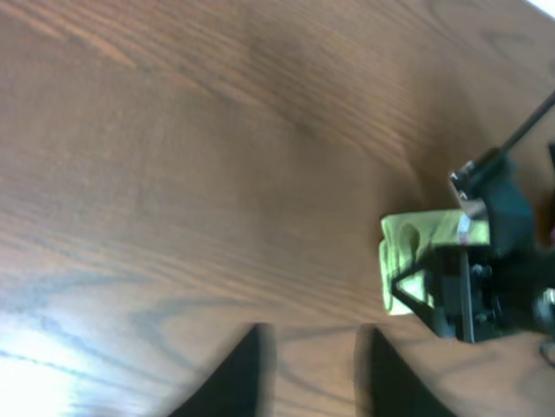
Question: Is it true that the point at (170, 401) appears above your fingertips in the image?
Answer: No.

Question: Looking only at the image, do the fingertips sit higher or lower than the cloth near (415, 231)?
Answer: Lower.

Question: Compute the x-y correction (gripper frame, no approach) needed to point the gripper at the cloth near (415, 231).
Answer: 0.118 m right and 0.138 m down.

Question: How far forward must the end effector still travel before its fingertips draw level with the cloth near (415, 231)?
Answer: 0.302 m.

